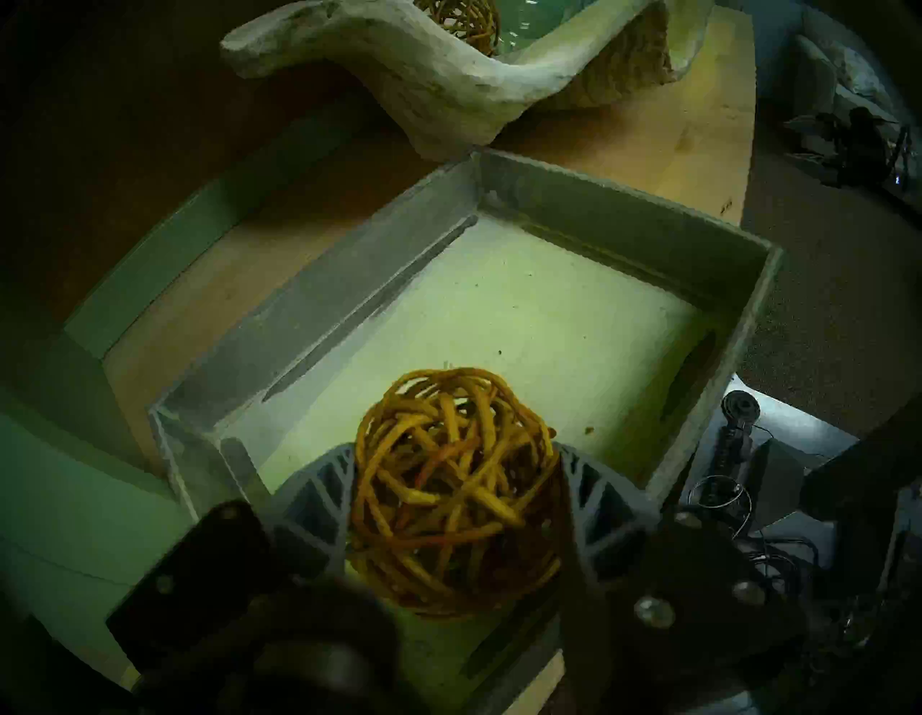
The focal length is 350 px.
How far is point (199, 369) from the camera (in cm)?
17.5
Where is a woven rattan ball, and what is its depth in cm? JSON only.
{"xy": [456, 500], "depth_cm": 9.9}
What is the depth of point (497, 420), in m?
0.118
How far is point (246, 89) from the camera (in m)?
0.311
